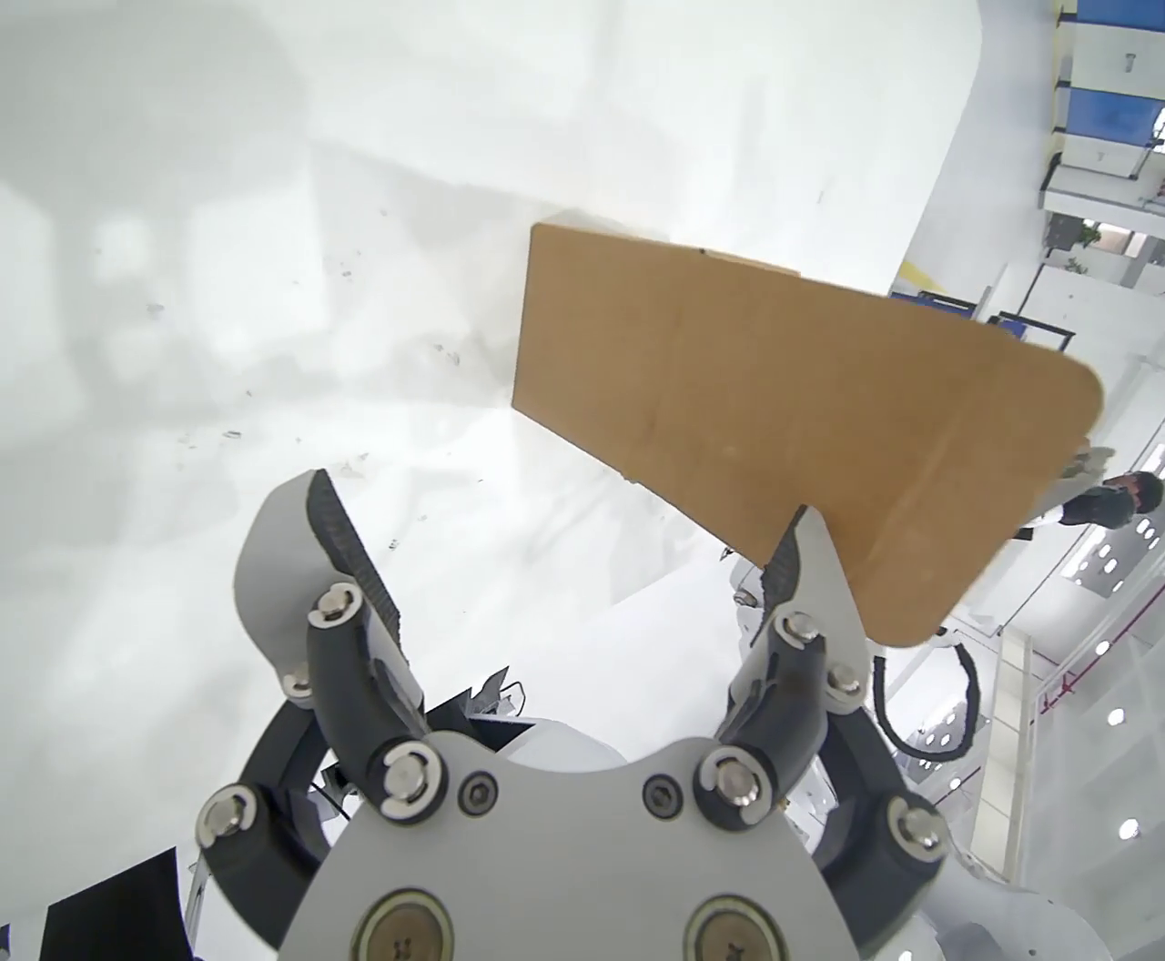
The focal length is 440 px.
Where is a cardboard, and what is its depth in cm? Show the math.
Position in the image: (746, 391)
Edge pixels: (548, 224), (1017, 527)
Apparent span = √((1017 - 548)² + (527 - 224)²) = 558 px
True span ≈ 17.5 cm
Depth = focal length × true span / apparent span = 440 × 17.5 / 558 = 13.8 cm
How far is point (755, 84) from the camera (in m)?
0.217
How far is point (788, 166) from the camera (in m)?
0.270
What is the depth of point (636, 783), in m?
0.058
